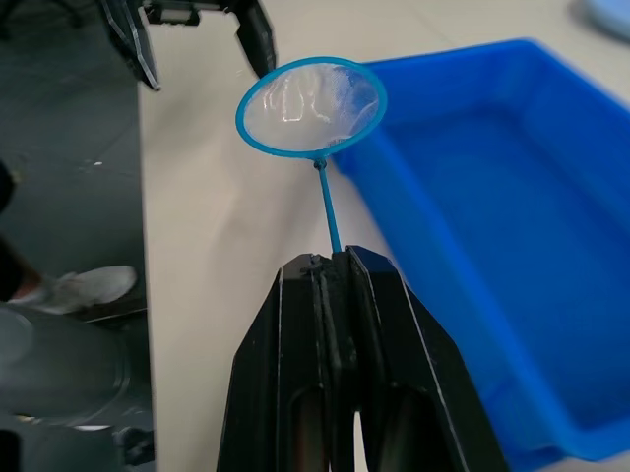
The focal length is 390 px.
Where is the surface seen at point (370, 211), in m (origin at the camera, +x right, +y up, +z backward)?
(0.043, 0.016, -0.300)

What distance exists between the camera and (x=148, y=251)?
0.29 m

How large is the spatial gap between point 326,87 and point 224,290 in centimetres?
15.3

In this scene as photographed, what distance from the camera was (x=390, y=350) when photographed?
61mm

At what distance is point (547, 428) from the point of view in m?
0.15

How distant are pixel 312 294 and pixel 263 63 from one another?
261 millimetres

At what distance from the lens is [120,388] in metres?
0.37

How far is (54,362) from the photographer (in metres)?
0.32

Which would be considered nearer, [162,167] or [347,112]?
[347,112]

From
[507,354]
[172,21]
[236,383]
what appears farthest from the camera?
[172,21]

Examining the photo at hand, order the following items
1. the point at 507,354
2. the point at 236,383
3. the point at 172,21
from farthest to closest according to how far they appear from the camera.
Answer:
the point at 172,21, the point at 507,354, the point at 236,383

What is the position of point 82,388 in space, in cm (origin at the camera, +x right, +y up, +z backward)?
(-20.7, -13.9, -33.8)

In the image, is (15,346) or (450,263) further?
(15,346)

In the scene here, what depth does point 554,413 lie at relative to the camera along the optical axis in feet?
0.50

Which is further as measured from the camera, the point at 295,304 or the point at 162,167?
the point at 162,167

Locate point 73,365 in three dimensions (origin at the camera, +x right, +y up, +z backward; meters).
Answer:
(-0.210, -0.115, -0.330)

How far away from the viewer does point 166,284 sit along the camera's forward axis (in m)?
0.27

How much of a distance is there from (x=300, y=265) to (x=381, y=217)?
8.33 inches

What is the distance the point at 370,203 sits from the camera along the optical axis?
29.6 centimetres

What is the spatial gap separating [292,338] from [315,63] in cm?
17.0

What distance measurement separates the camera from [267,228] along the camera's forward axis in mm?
301

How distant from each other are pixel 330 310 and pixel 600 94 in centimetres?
31.5

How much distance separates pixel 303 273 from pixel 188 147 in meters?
0.32
